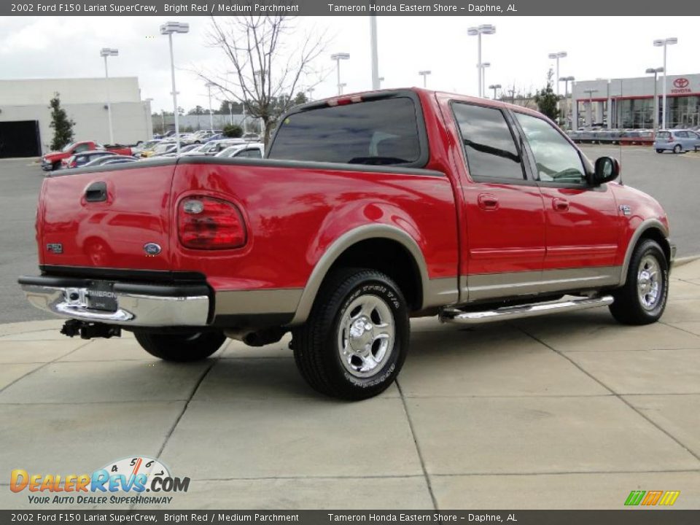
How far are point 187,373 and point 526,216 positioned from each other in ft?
9.10

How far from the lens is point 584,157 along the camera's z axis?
683cm

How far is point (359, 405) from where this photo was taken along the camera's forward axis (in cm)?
495

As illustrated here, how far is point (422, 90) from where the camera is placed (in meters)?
5.79

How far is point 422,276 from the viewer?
5.29 m

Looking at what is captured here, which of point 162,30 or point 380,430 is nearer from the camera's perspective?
point 380,430

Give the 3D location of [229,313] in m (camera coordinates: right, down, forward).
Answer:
(-0.66, 0.28, 4.38)

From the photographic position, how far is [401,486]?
3.74 metres

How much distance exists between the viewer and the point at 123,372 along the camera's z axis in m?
5.95

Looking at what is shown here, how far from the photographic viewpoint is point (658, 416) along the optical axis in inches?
186

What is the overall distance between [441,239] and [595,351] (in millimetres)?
1897

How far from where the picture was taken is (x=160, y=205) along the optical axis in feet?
14.1

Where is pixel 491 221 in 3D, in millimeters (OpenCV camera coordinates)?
(1016, -295, 5742)

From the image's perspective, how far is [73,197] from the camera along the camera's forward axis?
480 cm

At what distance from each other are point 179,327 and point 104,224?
2.43ft

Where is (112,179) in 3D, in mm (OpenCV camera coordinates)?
(-1366, -476, 4613)

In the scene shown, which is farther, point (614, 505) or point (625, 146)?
point (625, 146)

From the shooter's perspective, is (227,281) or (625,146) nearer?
(227,281)

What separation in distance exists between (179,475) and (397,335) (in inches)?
70.0

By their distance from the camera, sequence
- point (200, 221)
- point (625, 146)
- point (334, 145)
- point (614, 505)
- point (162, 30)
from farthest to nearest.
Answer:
1. point (625, 146)
2. point (162, 30)
3. point (334, 145)
4. point (200, 221)
5. point (614, 505)

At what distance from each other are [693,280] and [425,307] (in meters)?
6.07

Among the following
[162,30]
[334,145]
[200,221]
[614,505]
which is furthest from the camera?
[162,30]

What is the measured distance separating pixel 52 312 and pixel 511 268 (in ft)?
10.5
